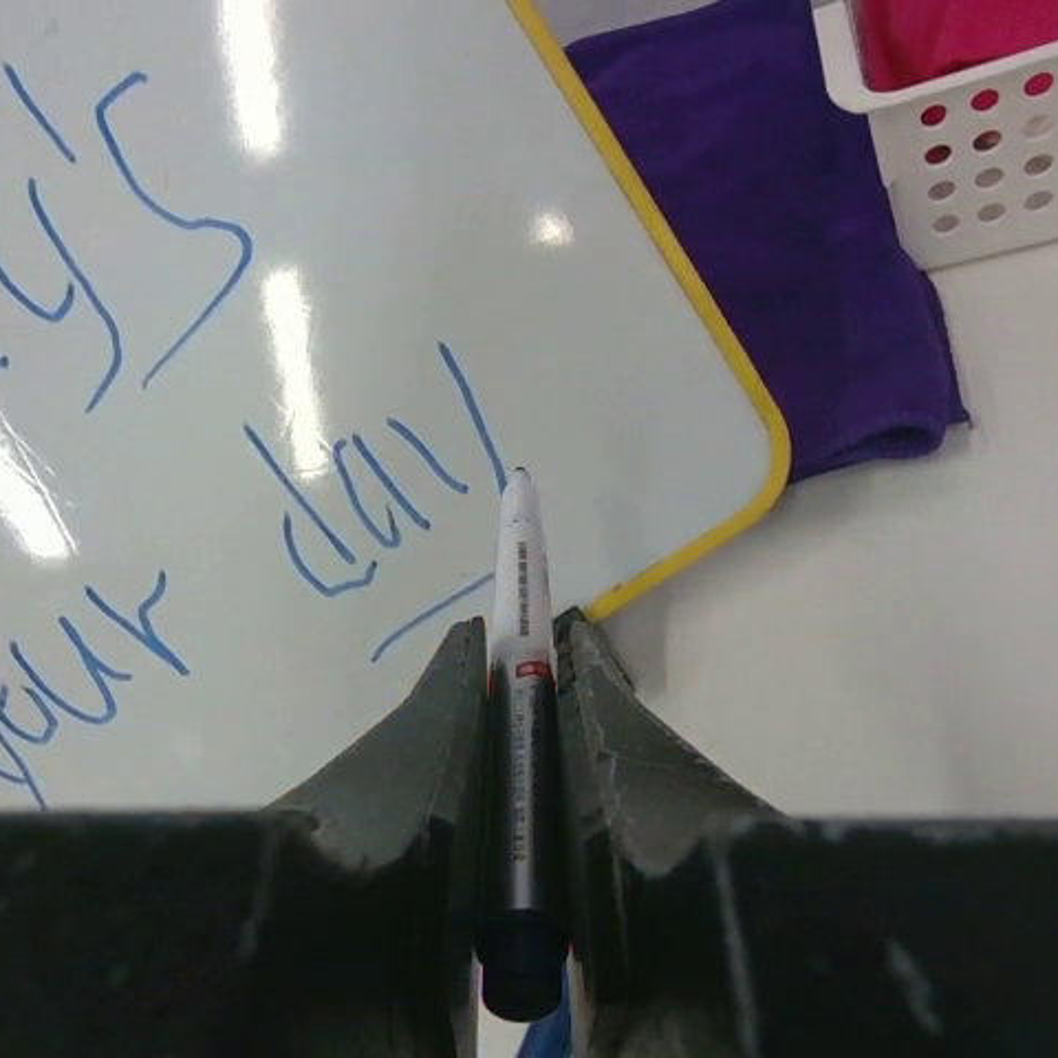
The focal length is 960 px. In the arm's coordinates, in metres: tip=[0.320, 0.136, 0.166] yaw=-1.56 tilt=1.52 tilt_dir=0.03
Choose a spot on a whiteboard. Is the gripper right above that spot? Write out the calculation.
Whiteboard: at (122, 296)
Going straight down, the gripper lands at: (524, 639)
Error right in the picture ≈ -0.128 m
Error up in the picture ≈ 0.141 m
Picture right, in the arm's axes = (cos(yaw), sin(yaw)) = (cos(-1.56), sin(-1.56)) = (0.011, -1.000)
Picture up, in the arm's axes = (-sin(yaw), cos(yaw)) = (1.000, 0.011)
Move = error right × picture right + error up × picture up = -0.128 × (0.011, -1.000) + 0.141 × (1.000, 0.011) = (0.140, 0.130) m
Goal = tip + move = (0.320, 0.136) + (0.140, 0.130) = (0.460, 0.266) m
Length of the move = √(0.140² + 0.130²) = 0.191 m
Lined up (within 0.02 m)? 0.191 ≥ 0.02, so no
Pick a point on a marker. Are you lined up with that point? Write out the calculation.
Marker: at (523, 871)
Going straight down, the gripper lands at: (524, 639)
Error right in the picture ≈ 0.015 m
Error up in the picture ≈ -0.047 m
Picture right, in the arm's axes = (cos(yaw), sin(yaw)) = (cos(-1.56), sin(-1.56)) = (0.011, -1.000)
Picture up, in the arm's axes = (-sin(yaw), cos(yaw)) = (1.000, 0.011)
Move = error right × picture right + error up × picture up = 0.015 × (0.011, -1.000) + (-0.047) × (1.000, 0.011) = (-0.047, -0.016) m
Goal = tip + move = (0.320, 0.136) + (-0.047, -0.016) = (0.273, 0.120) m
Length of the move = √((-0.047)² + (-0.016)²) = 0.050 m
Lined up (within 0.02 m)? 0.050 ≥ 0.02, so no
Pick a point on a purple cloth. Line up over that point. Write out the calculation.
Purple cloth: at (750, 155)
Going straight down, the gripper lands at: (524, 639)
Error right in the picture ≈ 0.043 m
Error up in the picture ≈ 0.294 m
Picture right, in the arm's axes = (cos(yaw), sin(yaw)) = (cos(-1.56), sin(-1.56)) = (0.011, -1.000)
Picture up, in the arm's axes = (-sin(yaw), cos(yaw)) = (1.000, 0.011)
Move = error right × picture right + error up × picture up = 0.043 × (0.011, -1.000) + 0.294 × (1.000, 0.011) = (0.294, -0.040) m
Goal = tip + move = (0.320, 0.136) + (0.294, -0.040) = (0.614, 0.096) m
Length of the move = √(0.294² + (-0.040)²) = 0.297 m
Lined up already (within 0.02 m)? 0.297 ≥ 0.02, so no
